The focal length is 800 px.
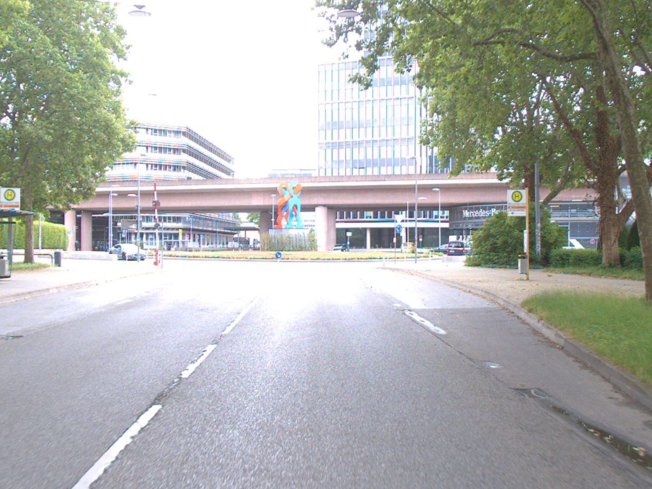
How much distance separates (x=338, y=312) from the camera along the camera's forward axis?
19163 mm

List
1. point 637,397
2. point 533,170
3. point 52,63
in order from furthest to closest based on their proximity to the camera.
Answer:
point 533,170 > point 52,63 > point 637,397

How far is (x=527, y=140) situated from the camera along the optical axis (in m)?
42.7

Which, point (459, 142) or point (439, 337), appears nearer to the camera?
point (439, 337)

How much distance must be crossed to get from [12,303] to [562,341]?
15924 millimetres

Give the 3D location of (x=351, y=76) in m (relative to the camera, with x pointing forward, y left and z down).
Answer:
(21.35, -0.69, -4.27)

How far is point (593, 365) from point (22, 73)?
3886cm

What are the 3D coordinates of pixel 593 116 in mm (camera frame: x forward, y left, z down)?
(44191, -14754, -6735)

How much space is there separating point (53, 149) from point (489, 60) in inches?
1151

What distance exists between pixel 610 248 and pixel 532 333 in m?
25.7

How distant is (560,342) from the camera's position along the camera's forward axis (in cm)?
1301

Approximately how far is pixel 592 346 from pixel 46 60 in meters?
36.2

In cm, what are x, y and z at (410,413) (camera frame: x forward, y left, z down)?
(748, -79, 150)

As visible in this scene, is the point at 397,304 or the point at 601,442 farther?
the point at 397,304

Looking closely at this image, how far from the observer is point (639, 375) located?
28.6ft

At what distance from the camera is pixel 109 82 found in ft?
147

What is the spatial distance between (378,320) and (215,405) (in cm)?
977

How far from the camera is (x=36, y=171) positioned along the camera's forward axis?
151 feet

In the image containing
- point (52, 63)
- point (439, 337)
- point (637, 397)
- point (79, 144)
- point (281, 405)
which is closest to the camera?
point (281, 405)

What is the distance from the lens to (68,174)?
149 feet

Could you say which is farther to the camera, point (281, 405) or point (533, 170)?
point (533, 170)

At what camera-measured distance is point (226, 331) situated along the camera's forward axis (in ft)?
46.6

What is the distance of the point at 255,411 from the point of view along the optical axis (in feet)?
24.6
